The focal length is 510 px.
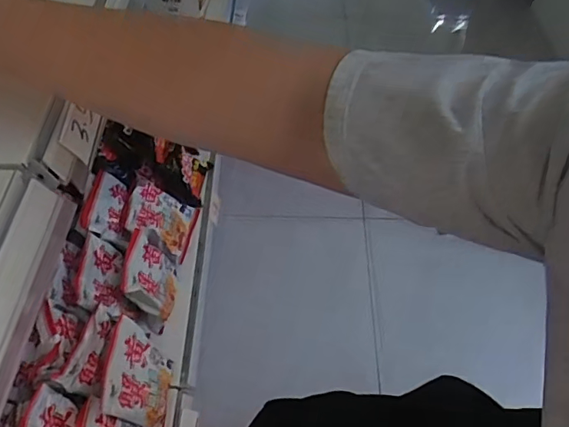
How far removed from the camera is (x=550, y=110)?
27.1 cm

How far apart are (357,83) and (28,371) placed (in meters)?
0.66

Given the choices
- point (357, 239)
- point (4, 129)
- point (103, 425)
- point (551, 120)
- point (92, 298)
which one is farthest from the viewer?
point (357, 239)

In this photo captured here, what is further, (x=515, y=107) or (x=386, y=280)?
(x=386, y=280)

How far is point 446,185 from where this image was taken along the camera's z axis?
304 millimetres

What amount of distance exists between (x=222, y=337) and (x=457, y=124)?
0.80 meters

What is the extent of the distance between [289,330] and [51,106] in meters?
0.68

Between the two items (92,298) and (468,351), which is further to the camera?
(468,351)

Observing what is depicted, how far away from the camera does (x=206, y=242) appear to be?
1029 millimetres

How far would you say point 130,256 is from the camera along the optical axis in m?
0.81

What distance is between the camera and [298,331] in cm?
95.9

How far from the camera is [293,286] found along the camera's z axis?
3.186 feet

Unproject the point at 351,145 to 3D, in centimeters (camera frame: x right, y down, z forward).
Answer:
(4.3, -4.4, 32.8)

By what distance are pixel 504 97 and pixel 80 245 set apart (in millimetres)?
732

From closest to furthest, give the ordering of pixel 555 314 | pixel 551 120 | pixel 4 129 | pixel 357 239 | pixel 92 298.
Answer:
pixel 551 120 < pixel 555 314 < pixel 4 129 < pixel 92 298 < pixel 357 239

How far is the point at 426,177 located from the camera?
1.002 feet

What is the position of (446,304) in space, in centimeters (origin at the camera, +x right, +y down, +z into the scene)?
(28.6, 16.1, 90.0)

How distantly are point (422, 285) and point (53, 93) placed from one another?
0.70 metres

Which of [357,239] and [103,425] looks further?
[357,239]

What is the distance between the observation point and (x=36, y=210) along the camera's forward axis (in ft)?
1.28

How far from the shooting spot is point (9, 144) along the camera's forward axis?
0.41 metres

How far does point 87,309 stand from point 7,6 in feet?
1.69

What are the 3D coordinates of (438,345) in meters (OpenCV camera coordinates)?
(0.278, 0.238, 0.920)
